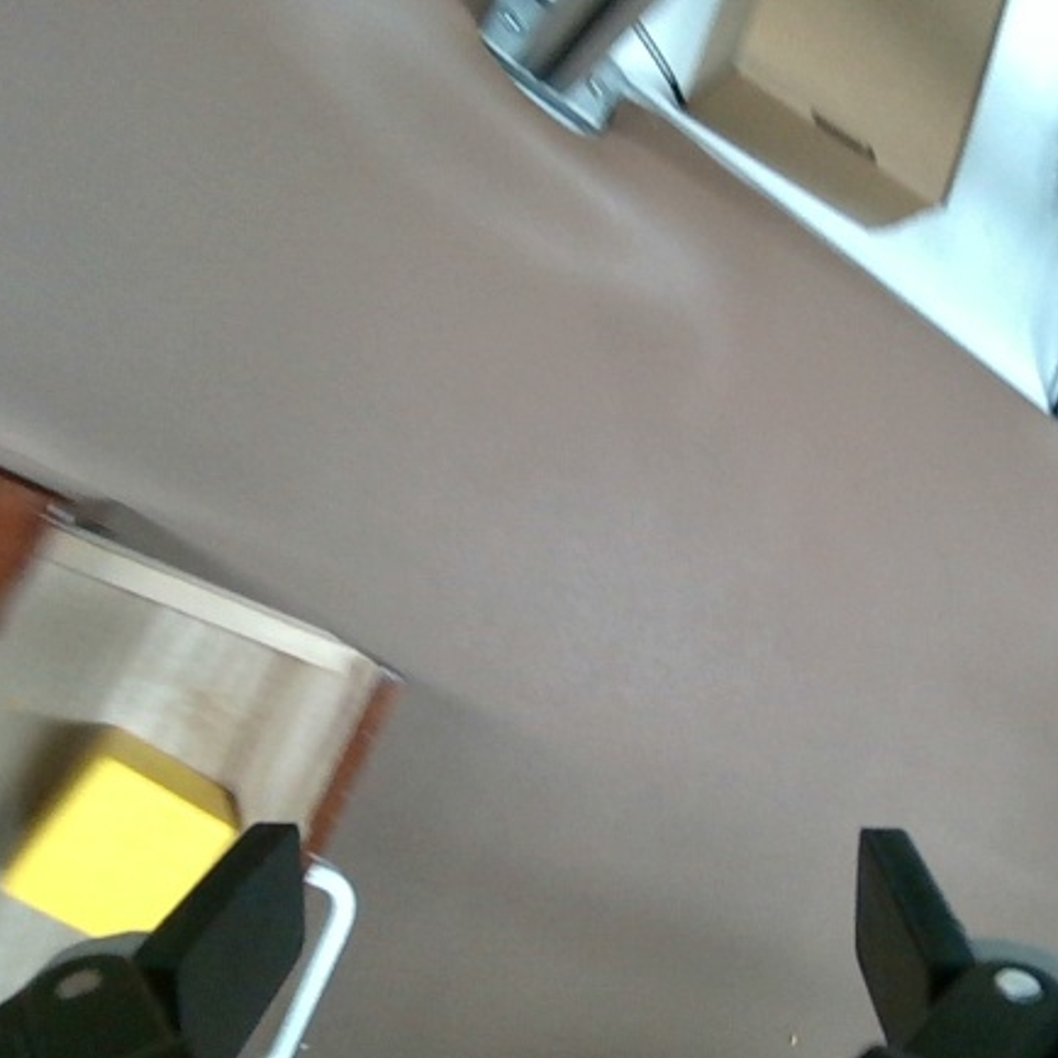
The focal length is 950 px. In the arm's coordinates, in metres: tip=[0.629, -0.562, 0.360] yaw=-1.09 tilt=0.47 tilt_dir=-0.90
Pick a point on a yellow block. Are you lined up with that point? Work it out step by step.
Yellow block: at (113, 839)
Where the gripper would land: (382, 706)
Offset right in the image ≈ -0.084 m
Offset up in the image ≈ -0.037 m
Image right, in the arm's axes = (cos(yaw), sin(yaw)) = (cos(-1.09), sin(-1.09)) = (0.462, -0.887)
Image up, in the arm's axes = (-sin(yaw), cos(yaw)) = (0.887, 0.462)
Move = offset right × image right + offset up × image up = -0.084 × (0.462, -0.887) + (-0.037) × (0.887, 0.462) = (-0.072, 0.057) m
Target = tip + move = (0.629, -0.562) + (-0.072, 0.057) = (0.557, -0.505) m
Length of the move = √((-0.072)² + 0.057²) = 0.092 m
Lined up (within 0.02 m)? 0.092 ≥ 0.02, so no
